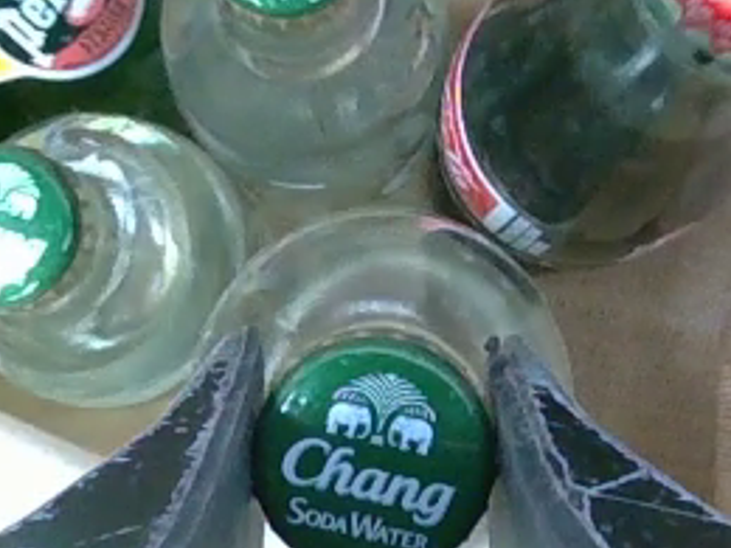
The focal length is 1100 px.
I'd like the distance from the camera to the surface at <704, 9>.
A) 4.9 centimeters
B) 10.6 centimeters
B)
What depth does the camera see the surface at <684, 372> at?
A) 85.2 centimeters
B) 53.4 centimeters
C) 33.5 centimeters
C)
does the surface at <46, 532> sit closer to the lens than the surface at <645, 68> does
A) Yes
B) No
A)
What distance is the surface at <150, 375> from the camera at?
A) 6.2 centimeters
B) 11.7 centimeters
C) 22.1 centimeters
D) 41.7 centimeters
C)
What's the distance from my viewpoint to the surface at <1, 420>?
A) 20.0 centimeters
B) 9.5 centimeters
A)
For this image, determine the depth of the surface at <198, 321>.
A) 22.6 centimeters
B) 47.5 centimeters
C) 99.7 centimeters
A)
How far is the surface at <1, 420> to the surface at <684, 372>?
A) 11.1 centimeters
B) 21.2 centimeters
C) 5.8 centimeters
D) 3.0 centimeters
B)
